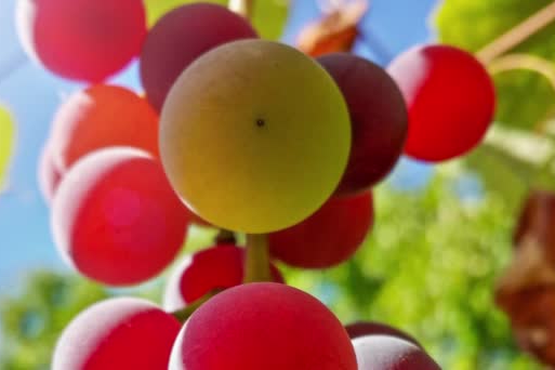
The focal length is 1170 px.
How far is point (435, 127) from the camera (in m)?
0.16
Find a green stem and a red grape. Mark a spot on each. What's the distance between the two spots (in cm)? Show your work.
Green stem: pixel (256, 259), depth ≈ 12.5 cm
Red grape: pixel (369, 119), depth ≈ 13.6 cm
Offset in the image plane ≈ 2.0 cm
Depth offset = 13.6 − 12.5 = 1.1 cm
Total distance = √(offset in the image plane² + depth offset²) = √(2.0² + 1.1²) = 2.3 cm
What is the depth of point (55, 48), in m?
0.16
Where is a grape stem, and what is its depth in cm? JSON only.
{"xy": [194, 306], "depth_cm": 12.8}
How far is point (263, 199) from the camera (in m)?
0.12
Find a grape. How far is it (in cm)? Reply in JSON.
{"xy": [254, 135], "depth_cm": 11.5}
